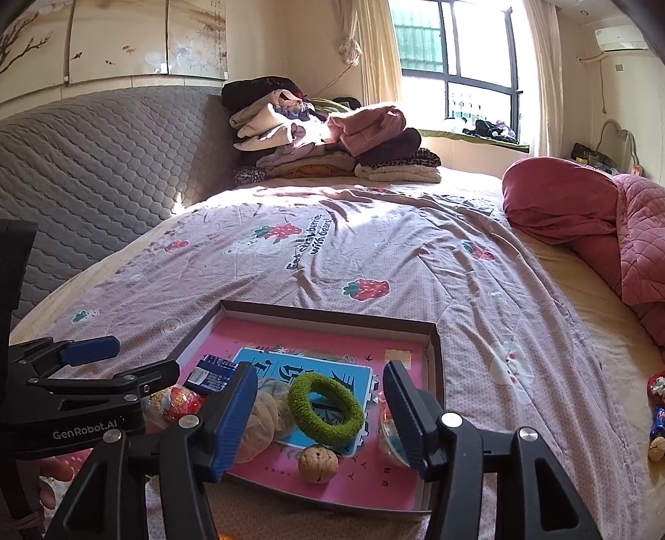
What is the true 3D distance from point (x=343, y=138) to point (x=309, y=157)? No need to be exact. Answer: about 196 millimeters
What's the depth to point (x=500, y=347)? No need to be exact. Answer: about 300 millimeters
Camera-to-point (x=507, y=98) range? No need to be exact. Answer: about 2361 millimeters
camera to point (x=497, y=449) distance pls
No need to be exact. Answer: about 56 millimeters
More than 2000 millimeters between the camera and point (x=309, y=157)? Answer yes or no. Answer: no
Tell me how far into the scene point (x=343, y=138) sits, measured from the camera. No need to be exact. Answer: about 1127 millimeters
